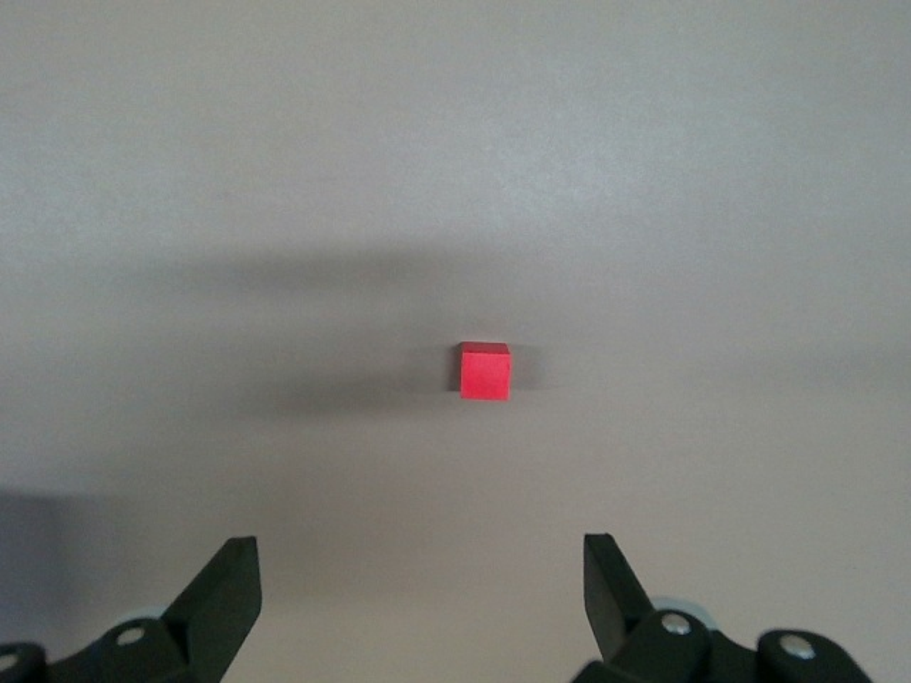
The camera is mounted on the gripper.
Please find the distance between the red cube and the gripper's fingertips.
24.1 centimeters
